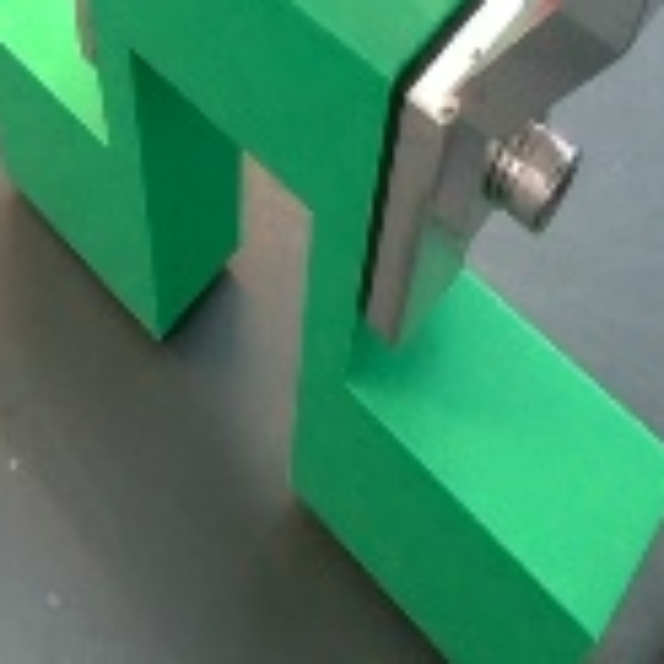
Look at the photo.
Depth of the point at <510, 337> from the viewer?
16.0 centimeters

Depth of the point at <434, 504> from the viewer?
15.1 centimeters

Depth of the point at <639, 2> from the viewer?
9.6 centimeters

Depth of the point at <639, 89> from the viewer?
25.9 centimeters

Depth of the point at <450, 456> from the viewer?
14.9 centimeters

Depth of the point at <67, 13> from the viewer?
18.7 centimeters

